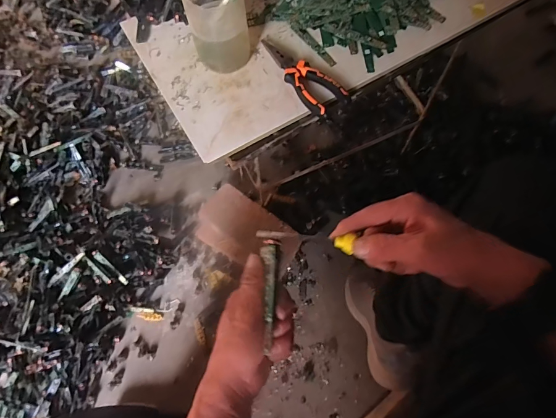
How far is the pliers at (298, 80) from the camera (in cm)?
48.4
